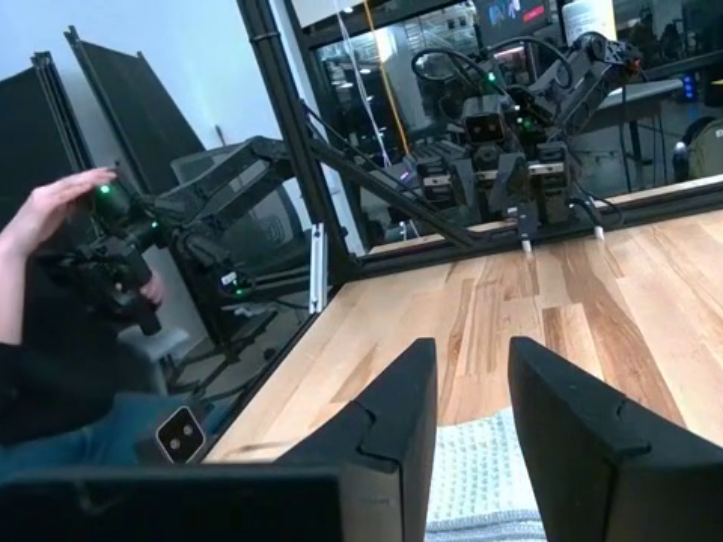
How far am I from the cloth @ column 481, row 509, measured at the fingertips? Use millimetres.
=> Around 224 mm
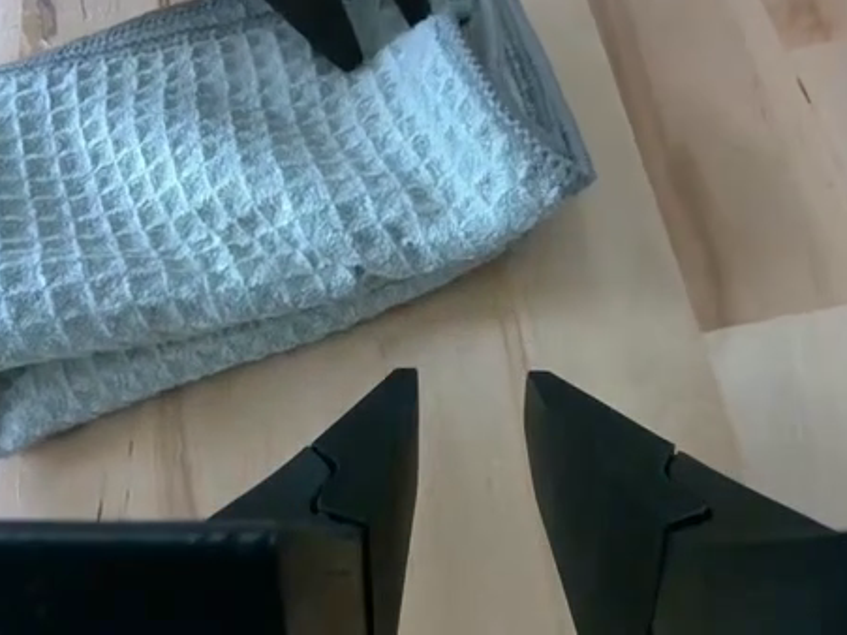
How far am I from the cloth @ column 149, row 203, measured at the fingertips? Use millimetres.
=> Around 86 mm
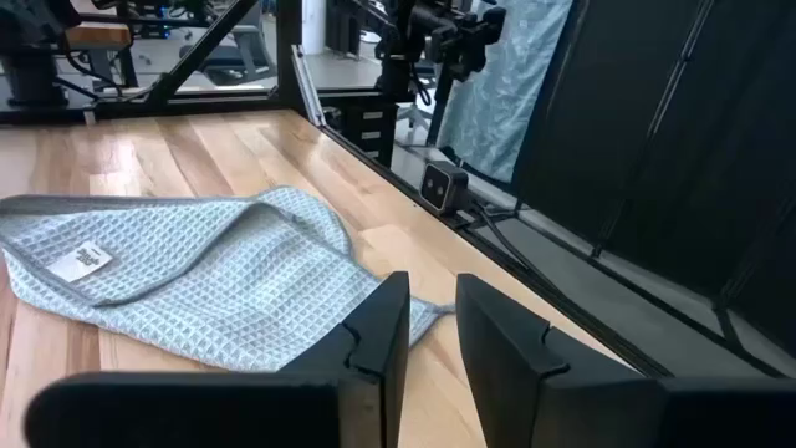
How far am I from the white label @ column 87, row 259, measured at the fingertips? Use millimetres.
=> Around 324 mm
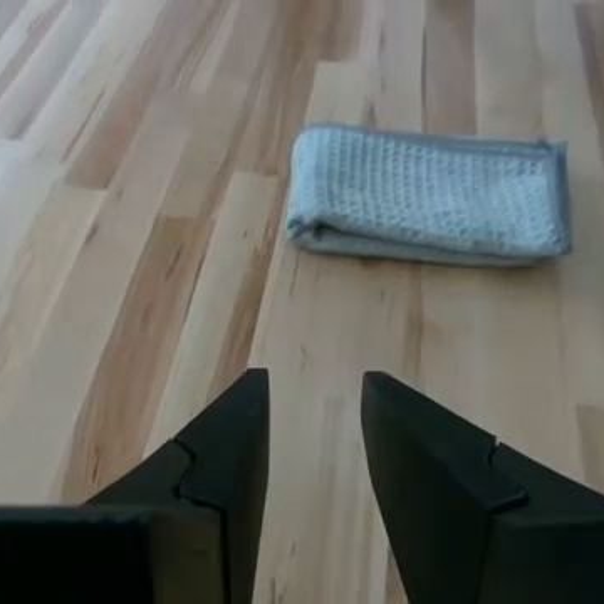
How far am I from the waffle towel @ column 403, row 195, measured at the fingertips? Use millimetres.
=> Around 320 mm
